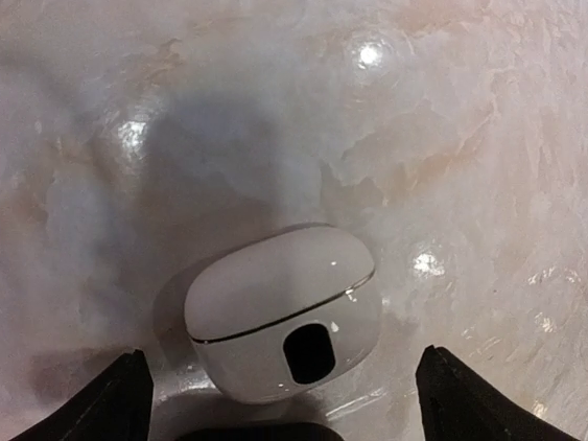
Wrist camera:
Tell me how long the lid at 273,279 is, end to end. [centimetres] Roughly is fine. About 5 cm.
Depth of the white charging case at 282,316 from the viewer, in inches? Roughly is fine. About 3 in.
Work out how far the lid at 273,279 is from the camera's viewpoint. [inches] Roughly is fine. About 3 in.
